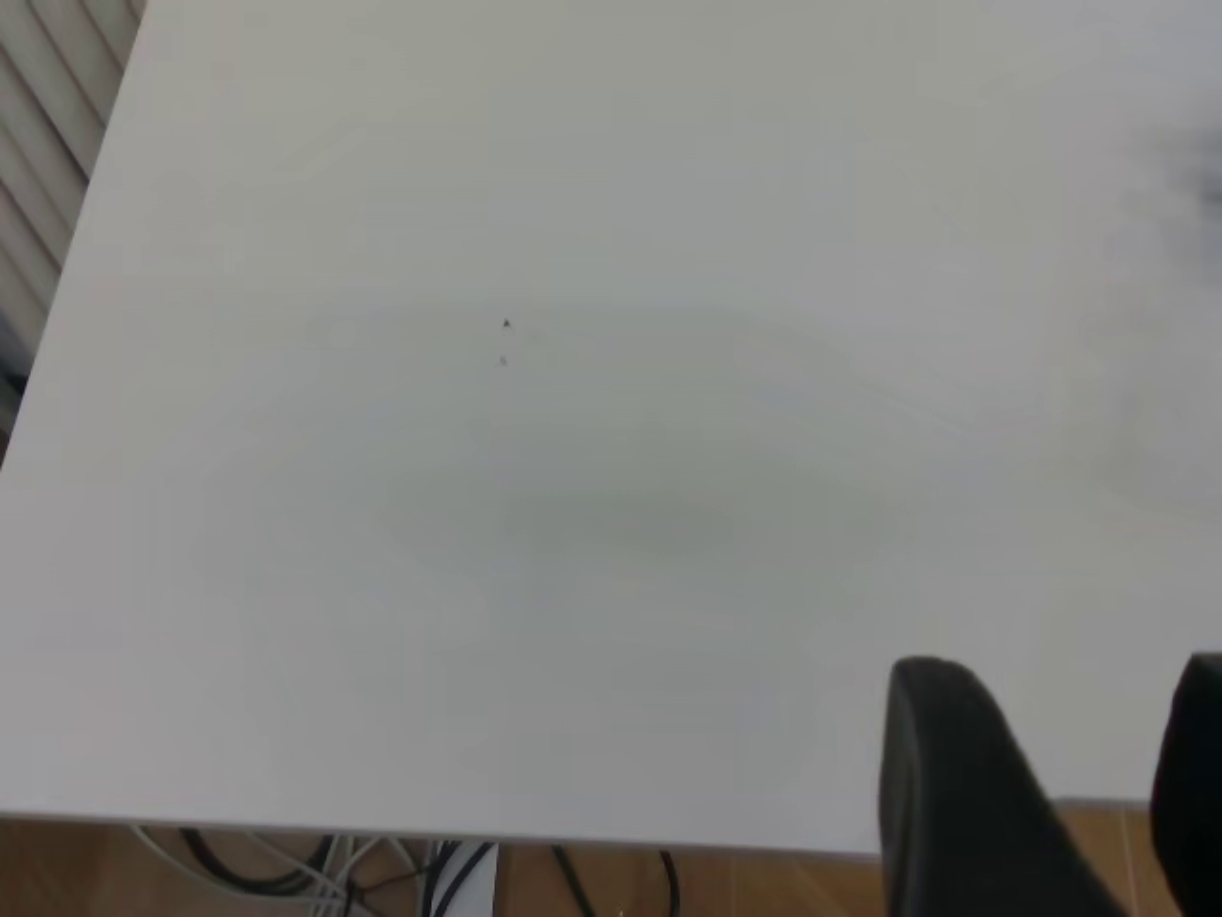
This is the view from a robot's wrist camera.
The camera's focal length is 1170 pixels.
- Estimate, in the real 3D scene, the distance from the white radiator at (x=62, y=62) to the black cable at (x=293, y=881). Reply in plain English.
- It comes to 1068 mm.
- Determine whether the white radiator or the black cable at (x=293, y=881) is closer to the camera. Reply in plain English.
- Should be the white radiator.
